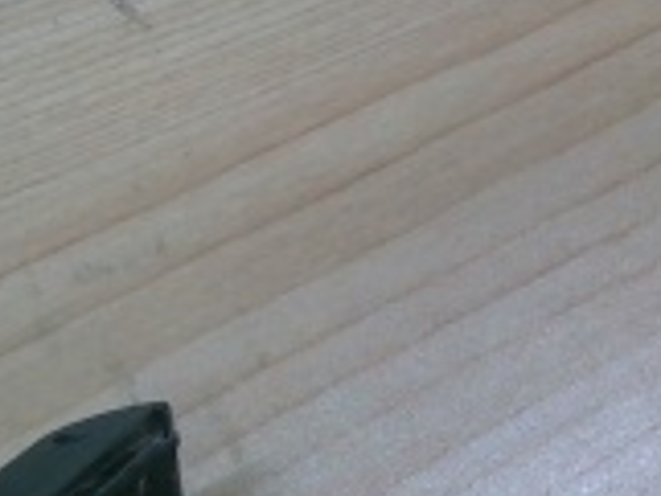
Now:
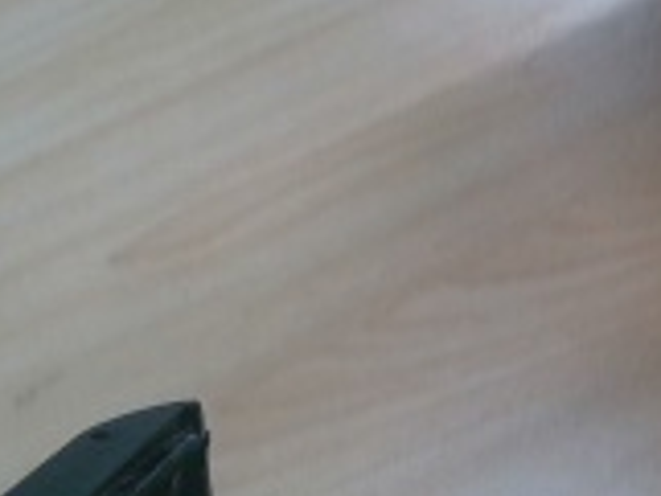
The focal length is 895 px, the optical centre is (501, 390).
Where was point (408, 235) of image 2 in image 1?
out of view
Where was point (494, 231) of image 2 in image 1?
out of view
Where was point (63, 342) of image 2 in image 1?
out of view
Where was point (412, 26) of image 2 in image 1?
out of view
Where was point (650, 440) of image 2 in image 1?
out of view
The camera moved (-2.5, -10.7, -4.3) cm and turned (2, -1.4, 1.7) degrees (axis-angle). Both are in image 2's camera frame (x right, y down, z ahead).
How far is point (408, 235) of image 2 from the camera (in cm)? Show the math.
Match in image 1: out of view, so can't triangulate
Depth: about 23.2 cm
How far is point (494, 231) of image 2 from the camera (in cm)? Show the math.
Match in image 1: out of view, so can't triangulate
Depth: about 23.1 cm
